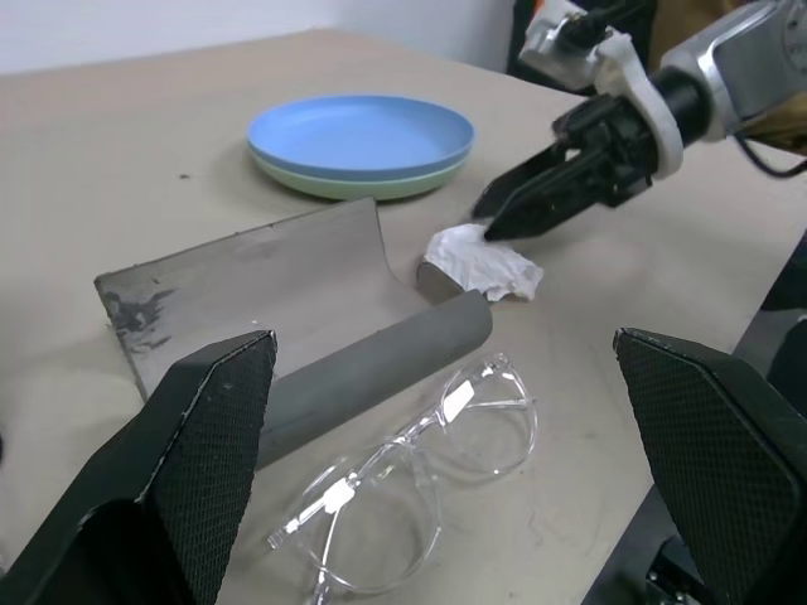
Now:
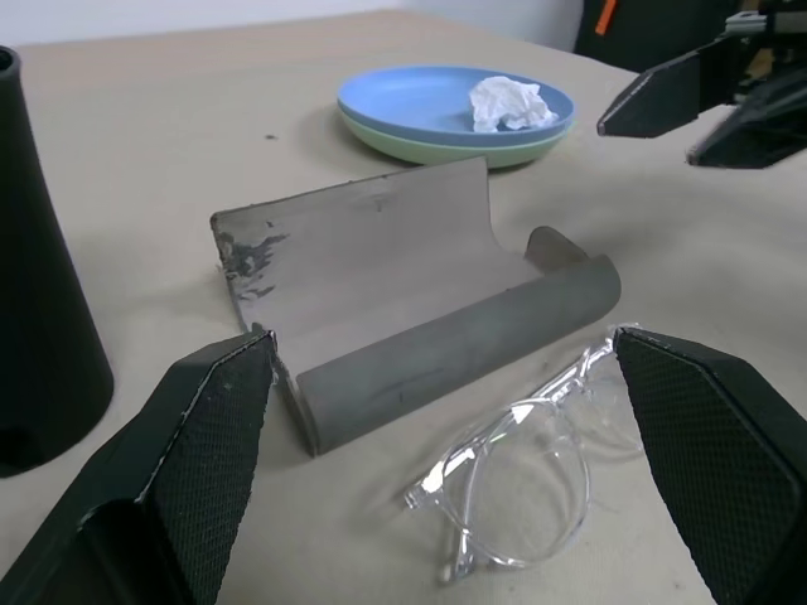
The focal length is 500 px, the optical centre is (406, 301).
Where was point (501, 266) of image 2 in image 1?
[393, 300]
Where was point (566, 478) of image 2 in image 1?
[427, 505]
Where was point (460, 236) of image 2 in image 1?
[355, 273]
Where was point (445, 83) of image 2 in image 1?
[359, 113]
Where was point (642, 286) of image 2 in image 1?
[524, 311]
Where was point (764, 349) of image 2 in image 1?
hidden
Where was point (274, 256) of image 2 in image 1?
[164, 310]
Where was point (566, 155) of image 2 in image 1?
[471, 181]
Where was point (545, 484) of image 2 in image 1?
[406, 512]
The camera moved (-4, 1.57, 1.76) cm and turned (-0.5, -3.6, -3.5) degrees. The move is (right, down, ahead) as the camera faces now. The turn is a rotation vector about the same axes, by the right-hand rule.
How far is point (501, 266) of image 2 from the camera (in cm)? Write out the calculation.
In image 1: (393, 300)
Lens distortion: small
Without the rotation = (393, 300) rotated by (0.5, 3.6, 3.5) degrees = (425, 296)
Parallax in x = 425 - 501 = -76 px
Pixels from centre = 425 - 406 = 19 px
Depth = (focal length * move right - pixels from centre * move ahead) / parallax = (500 * (-4) - 19 * 1.76) / (-76) = (-2000 - 33.44) / (-76) = -2033.44 / (-76) = 26.8 cm
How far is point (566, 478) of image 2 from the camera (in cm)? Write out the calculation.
In image 1: (427, 505)
Lens distortion: small
Without the rotation = (427, 505) rotated by (0.5, 3.6, 3.5) degrees = (446, 503)
Parallax in x = 446 - 566 = -120 px
Pixels from centre = 446 - 406 = 40 px
Depth = (focal length * move right - pixels from centre * move ahead) / parallax = (500 * (-4) - 40 * 1.76) / (-120) = (-2000 - 70.4) / (-120) = -2070.4 / (-120) = 17.3 cm
